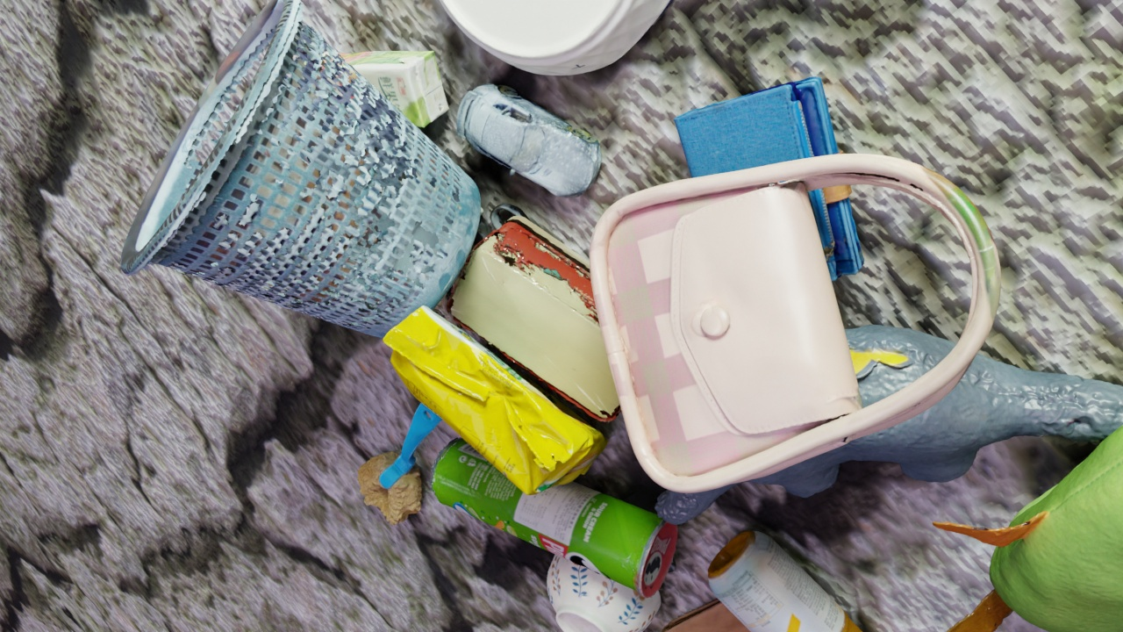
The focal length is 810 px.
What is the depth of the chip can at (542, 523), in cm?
75.1
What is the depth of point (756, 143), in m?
0.53
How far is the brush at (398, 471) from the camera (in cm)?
82.7
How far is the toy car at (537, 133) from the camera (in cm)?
62.7
